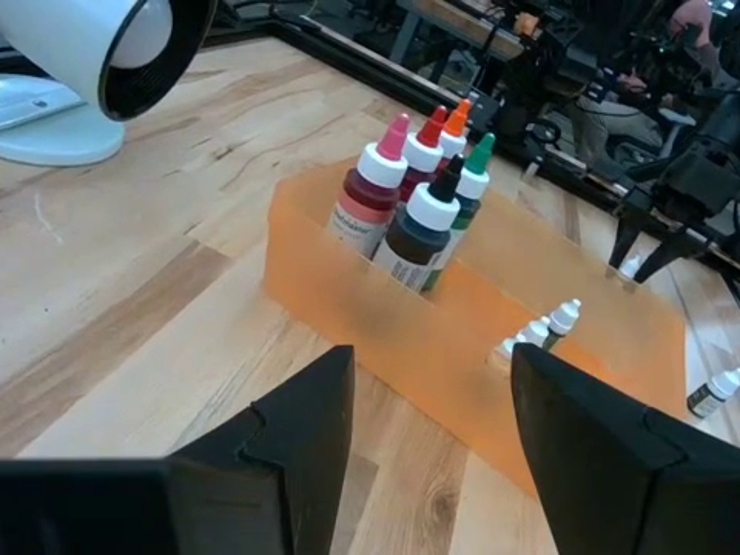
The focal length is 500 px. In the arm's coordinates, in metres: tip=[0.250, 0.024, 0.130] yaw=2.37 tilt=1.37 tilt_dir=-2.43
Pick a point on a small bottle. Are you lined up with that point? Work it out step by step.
Small bottle: at (716, 392)
Going straight down, the gripper lands: below the picture
Gap right in the picture ≈ 0.313 m
Gap up in the picture ≈ 0.207 m
Picture right, in the arm's axes = (cos(yaw), sin(yaw)) = (cos(2.37), sin(2.37)) = (-0.717, 0.697)
Picture up, in the arm's axes = (-sin(yaw), cos(yaw)) = (-0.697, -0.717)
Move = gap right * picture right + gap up * picture up = 0.313 * (-0.717, 0.697) + 0.207 * (-0.697, -0.717) = (-0.369, 0.070) m
New position = tip + move = (0.250, 0.024) + (-0.369, 0.070) = (-0.119, 0.094) m
Length of the move = sqrt((-0.369)^2 + 0.070^2) = 0.376 m
Lined up (within 0.02 m)? 0.376 >= 0.02, so no
